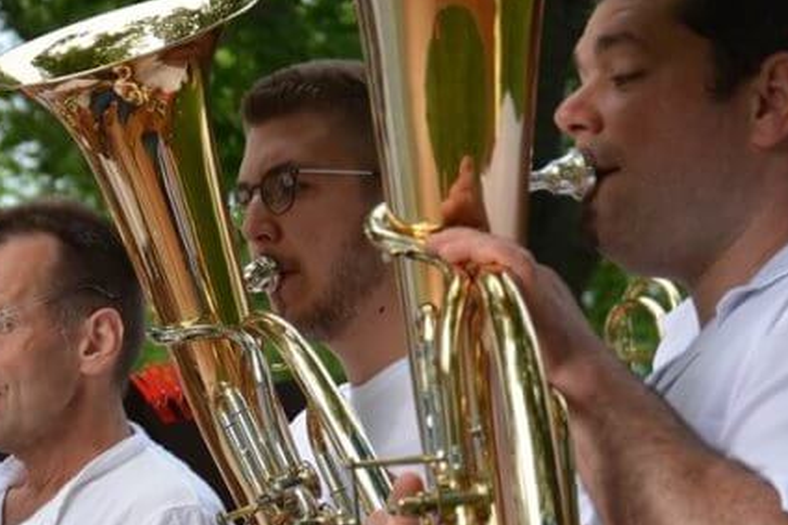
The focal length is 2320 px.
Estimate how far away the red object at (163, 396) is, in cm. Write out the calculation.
Opposite edges: (149, 363), (169, 424)
True size ≈ 13.3 cm
Apparent size = √((169 − 149)² + (424 − 363)²) = 64 px
Depth = focal length × true size ÷ apparent size = 2320 × 13.3 ÷ 64 = 482.1 cm
